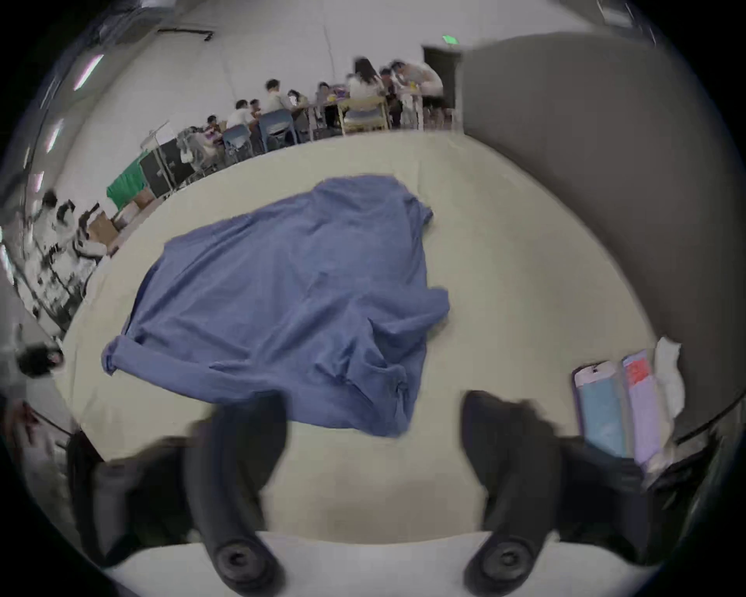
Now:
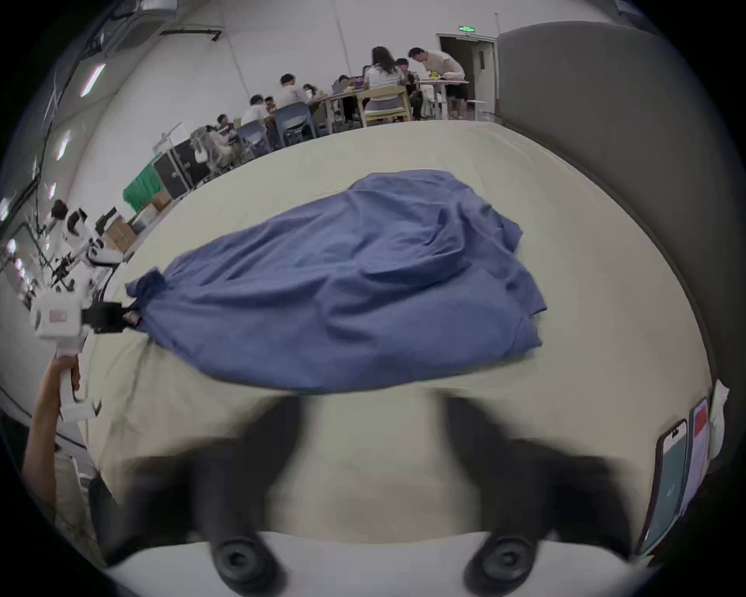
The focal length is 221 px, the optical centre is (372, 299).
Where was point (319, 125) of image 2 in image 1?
[302, 131]
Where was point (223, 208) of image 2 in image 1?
[212, 203]
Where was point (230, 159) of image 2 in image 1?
[213, 161]
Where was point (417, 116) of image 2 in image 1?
[397, 124]
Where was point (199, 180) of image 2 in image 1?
[182, 180]
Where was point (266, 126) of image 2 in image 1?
[251, 130]
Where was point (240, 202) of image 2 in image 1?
[226, 199]
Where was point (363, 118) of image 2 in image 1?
[342, 126]
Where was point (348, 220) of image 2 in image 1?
[307, 211]
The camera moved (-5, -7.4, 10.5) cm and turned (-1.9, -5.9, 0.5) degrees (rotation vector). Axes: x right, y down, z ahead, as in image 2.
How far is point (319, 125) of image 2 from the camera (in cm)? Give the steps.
Same point in image 1: (302, 131)
Lens distortion: too large to triangulate
Estimated depth ~ 237.1 cm
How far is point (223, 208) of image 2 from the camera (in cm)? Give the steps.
Same point in image 1: (212, 203)
Lens distortion: too large to triangulate
Estimated depth ~ 54.9 cm
